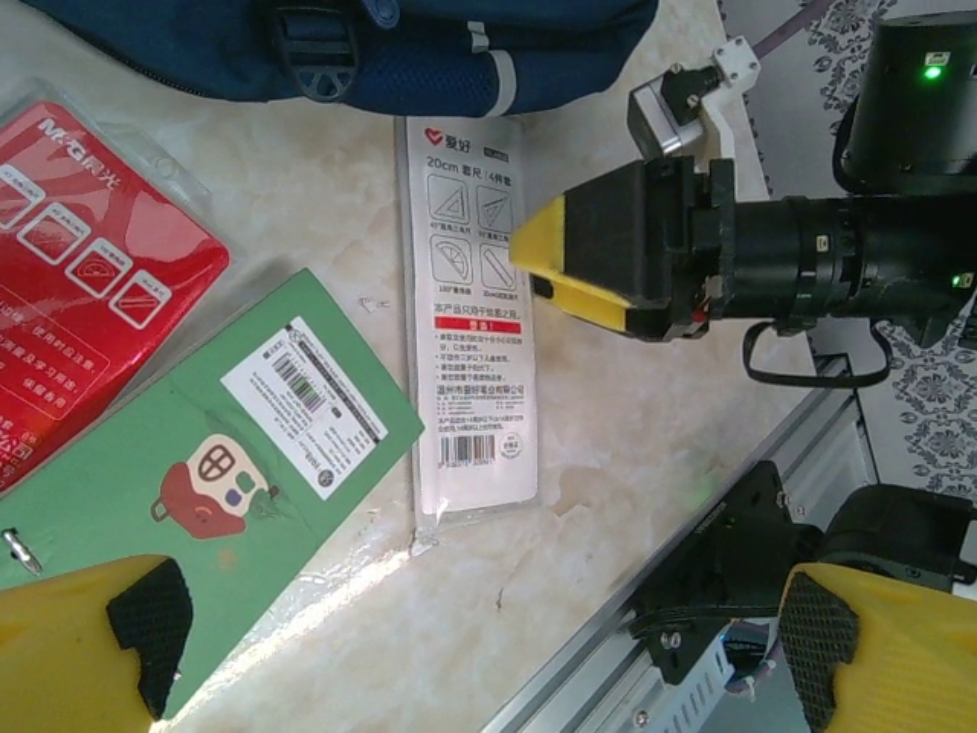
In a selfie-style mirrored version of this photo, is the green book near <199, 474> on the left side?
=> no
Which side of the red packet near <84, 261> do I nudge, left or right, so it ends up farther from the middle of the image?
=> right
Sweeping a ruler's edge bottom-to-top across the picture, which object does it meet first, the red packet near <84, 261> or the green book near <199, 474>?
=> the green book
